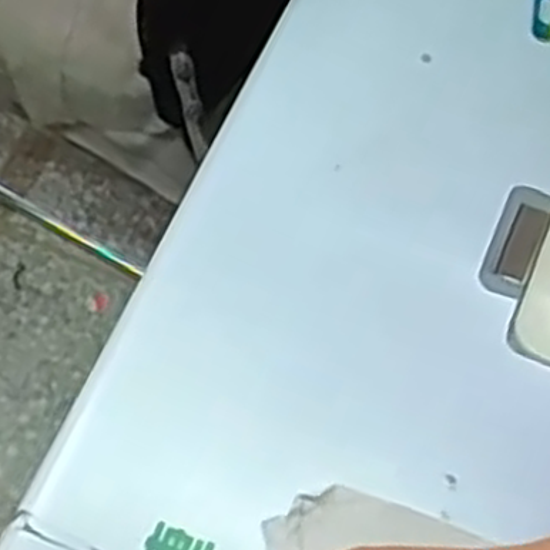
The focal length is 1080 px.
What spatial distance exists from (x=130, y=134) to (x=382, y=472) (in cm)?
55.6

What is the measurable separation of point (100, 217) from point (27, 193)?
0.11 meters

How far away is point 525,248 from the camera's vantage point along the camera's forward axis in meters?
0.68

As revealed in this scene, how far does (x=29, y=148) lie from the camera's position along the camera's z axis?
1.51 meters

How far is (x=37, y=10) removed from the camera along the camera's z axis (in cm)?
106.0

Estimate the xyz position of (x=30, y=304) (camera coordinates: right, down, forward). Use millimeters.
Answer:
(-322, 38, 1450)

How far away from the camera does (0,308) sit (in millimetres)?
1448

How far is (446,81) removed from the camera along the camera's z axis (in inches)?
28.40

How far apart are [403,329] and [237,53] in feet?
1.15

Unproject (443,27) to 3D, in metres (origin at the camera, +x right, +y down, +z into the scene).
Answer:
(0.116, -0.171, 0.733)

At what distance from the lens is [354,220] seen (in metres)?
0.69

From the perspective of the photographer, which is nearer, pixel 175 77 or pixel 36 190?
pixel 175 77

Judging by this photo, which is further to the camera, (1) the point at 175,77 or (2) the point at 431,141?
(1) the point at 175,77

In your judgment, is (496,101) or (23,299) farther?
(23,299)

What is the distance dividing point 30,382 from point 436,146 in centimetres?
86.0

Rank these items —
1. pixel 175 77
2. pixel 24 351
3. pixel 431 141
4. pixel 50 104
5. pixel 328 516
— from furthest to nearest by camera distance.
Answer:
pixel 24 351 → pixel 50 104 → pixel 175 77 → pixel 431 141 → pixel 328 516

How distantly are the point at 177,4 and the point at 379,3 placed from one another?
16.9 centimetres

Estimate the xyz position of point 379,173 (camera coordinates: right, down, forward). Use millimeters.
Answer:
(68, -66, 696)

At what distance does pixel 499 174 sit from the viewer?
2.287 feet

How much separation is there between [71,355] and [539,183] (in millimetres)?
871

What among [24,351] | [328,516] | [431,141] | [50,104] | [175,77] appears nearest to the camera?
[328,516]

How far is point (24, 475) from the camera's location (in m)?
1.38

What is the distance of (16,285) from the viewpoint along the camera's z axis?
145.8cm
